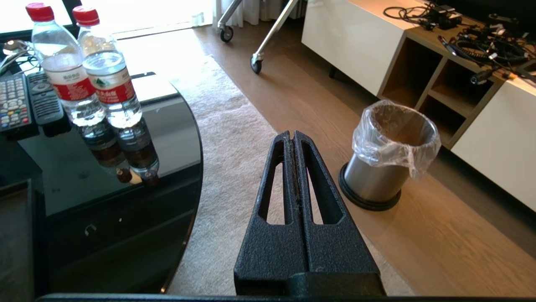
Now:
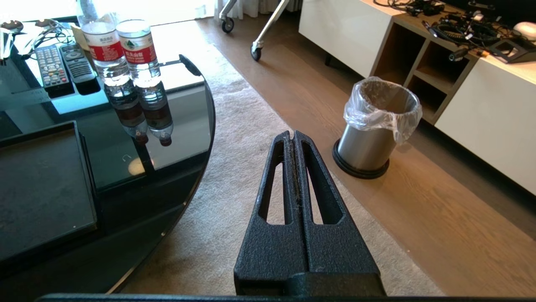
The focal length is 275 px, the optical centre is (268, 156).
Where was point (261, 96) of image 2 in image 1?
[261, 114]
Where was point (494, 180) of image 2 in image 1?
[518, 212]
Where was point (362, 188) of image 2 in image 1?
[371, 222]
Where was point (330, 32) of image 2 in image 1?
[335, 43]
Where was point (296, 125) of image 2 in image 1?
hidden
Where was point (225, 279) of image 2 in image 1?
out of view
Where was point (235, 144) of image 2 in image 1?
[232, 170]
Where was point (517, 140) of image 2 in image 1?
out of view
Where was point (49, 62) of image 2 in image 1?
[11, 97]
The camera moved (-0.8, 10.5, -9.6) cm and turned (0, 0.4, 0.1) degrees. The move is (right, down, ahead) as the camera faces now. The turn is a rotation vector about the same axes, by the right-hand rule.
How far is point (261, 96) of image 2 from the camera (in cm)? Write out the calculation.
In image 1: (261, 114)
Lens distortion: small
Corrected for the turn = (261, 114) rotated by (0, -0.4, -0.1) degrees = (259, 114)
Disparity in y = 114 - 96 = 18 px
Pixels from centre = 114 - 156 = -42 px
Depth = (focal length × move down - pixels from centre × move ahead) / disparity = (275 × 10.5 - (-42) × (-9.6)) / 18 = (2887.5 - 403.2) / 18 = 2484.3 / 18 = 138.0 cm
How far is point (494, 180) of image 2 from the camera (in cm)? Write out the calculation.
In image 1: (518, 212)
Lens distortion: small
Corrected for the turn = (518, 212) rotated by (0, -0.4, -0.1) degrees = (515, 211)
Disparity in y = 211 - 180 = 31 px
Pixels from centre = 211 - 156 = 55 px
Depth = (focal length × move down - pixels from centre × move ahead) / disparity = (275 × 10.5 - 55 × (-9.6)) / 31 = (2887.5 - (-528)) / 31 = 3415.5 / 31 = 110.2 cm
